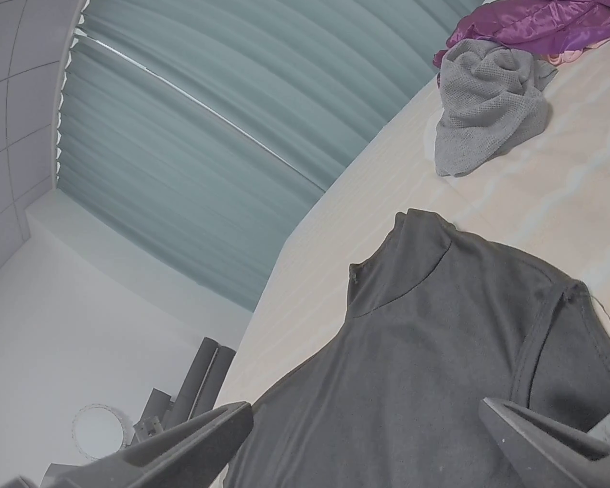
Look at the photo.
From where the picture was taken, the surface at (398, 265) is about 26.8 centimetres away.
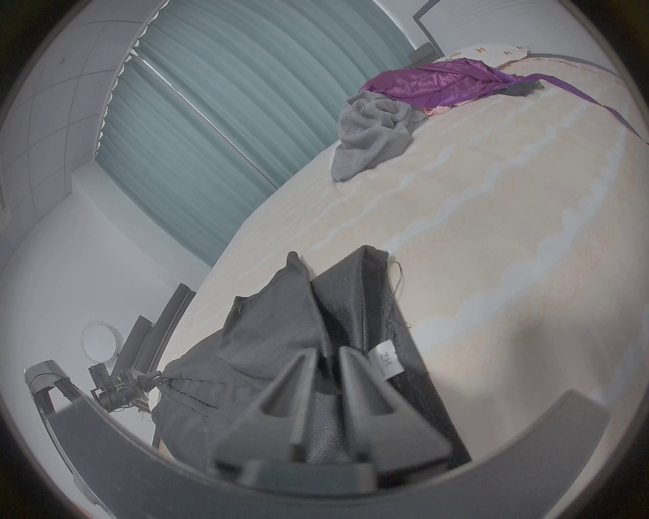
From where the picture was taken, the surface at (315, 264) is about 19.9 centimetres away.
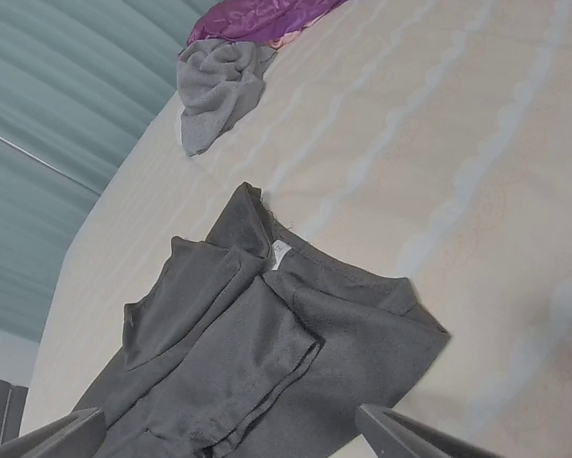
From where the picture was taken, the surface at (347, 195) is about 20.5 centimetres away.
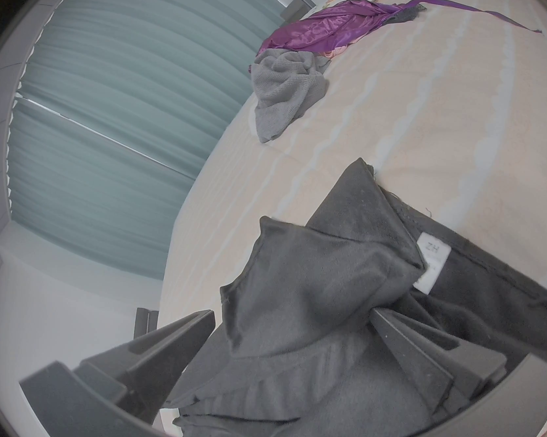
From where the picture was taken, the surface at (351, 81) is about 20.2 centimetres away.
